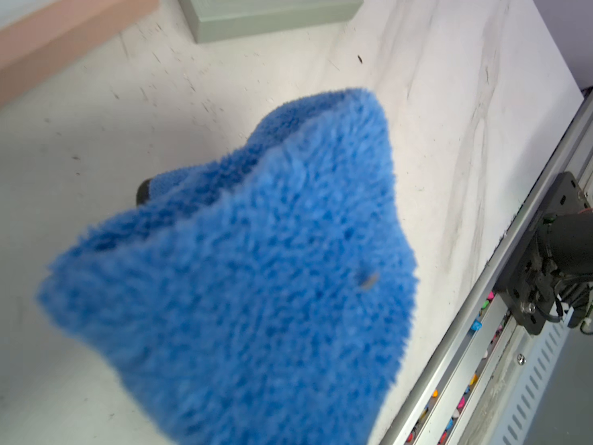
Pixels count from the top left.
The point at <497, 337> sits 27.7 centimetres from the camera.
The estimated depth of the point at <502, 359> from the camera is 27.1 centimetres.
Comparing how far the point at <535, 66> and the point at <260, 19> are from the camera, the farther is the point at <535, 66>.
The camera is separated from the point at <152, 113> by 17.4 centimetres.
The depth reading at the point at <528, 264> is 28.9 centimetres.
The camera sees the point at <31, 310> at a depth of 14.6 centimetres.
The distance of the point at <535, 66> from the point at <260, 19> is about 38.2 centimetres.
